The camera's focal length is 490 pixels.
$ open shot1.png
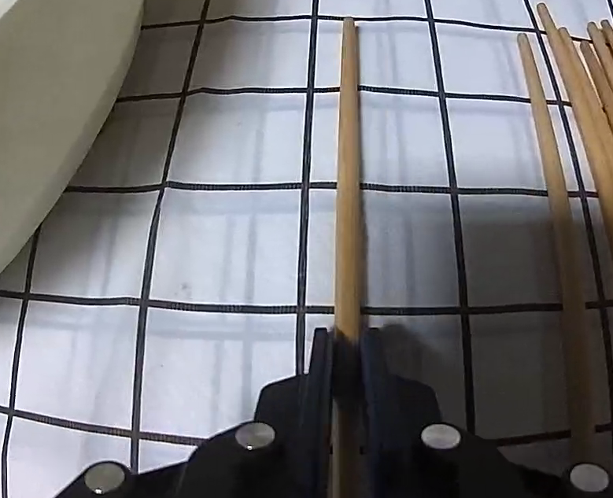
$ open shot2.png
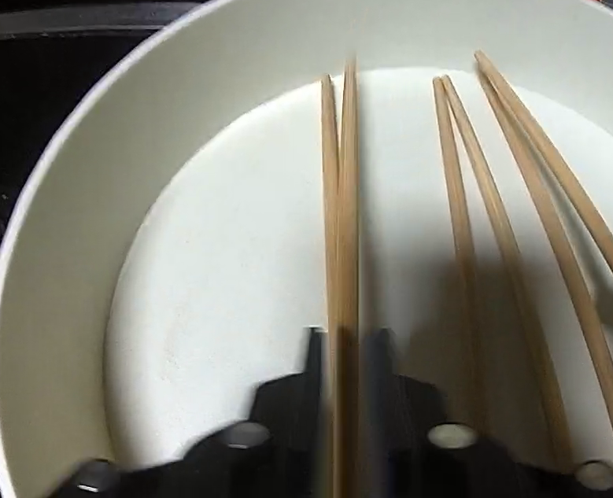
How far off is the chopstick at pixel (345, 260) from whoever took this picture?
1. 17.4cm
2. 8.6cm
1
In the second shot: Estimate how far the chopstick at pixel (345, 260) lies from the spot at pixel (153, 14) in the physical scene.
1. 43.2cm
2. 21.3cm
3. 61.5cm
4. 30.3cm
2
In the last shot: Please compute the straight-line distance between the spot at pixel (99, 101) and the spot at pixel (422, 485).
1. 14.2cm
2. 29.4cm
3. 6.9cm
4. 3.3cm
1
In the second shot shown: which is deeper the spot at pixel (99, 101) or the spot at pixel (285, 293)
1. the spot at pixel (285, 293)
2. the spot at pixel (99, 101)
1
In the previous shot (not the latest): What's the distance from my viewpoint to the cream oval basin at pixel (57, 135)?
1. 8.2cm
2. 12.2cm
2
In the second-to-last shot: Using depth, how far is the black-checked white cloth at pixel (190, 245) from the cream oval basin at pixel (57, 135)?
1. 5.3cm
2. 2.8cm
1
